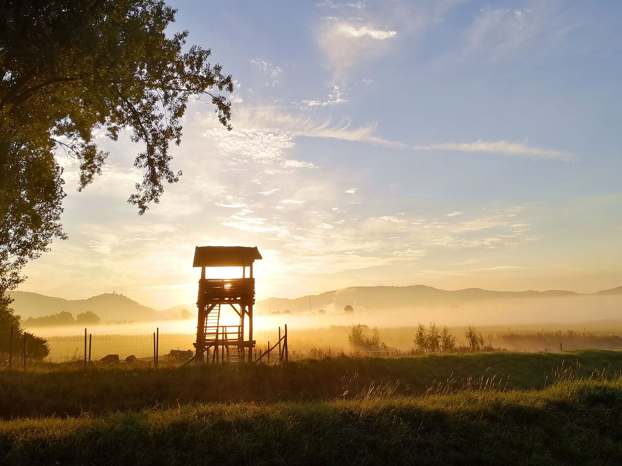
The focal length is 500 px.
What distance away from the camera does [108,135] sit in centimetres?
2725

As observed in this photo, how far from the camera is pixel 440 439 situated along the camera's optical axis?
33.3ft

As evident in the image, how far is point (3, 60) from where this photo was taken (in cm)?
1976

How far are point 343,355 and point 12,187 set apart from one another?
753 inches

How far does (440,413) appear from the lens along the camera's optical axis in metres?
11.2

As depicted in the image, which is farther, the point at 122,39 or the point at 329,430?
the point at 122,39

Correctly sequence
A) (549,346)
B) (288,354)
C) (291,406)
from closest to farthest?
(291,406), (288,354), (549,346)

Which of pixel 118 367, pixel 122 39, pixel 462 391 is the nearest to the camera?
pixel 462 391

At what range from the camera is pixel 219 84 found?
25.2 metres

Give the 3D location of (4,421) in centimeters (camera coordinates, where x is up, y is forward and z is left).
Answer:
(-448, 1172, 727)

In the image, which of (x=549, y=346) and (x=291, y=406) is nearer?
(x=291, y=406)

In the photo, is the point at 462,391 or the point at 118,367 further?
the point at 118,367

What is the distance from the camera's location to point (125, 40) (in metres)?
20.2

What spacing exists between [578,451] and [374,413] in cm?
410

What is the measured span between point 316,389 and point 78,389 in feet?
33.8

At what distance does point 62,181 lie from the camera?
27.8 meters

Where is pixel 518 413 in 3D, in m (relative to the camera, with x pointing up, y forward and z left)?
(-4.18, 11.77, -4.80)

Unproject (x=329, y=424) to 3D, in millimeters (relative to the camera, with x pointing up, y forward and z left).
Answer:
(-3899, 10229, -367)

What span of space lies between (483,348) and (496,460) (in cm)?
3220

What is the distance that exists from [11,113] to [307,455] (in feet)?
67.2

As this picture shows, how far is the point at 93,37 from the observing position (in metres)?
18.7

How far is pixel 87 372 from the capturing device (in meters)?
22.5

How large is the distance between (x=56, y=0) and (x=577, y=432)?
74.0ft
